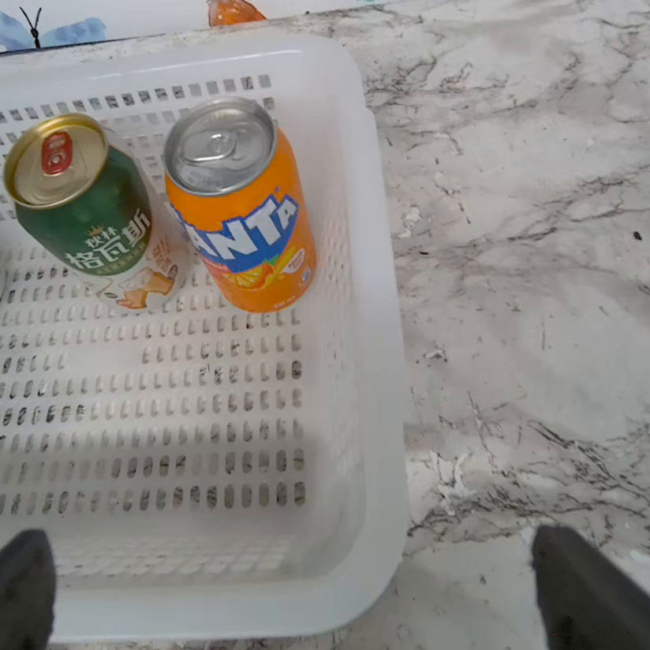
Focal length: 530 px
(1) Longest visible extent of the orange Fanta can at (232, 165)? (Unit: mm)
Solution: 114 mm.
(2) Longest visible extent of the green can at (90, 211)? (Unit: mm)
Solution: 116 mm.
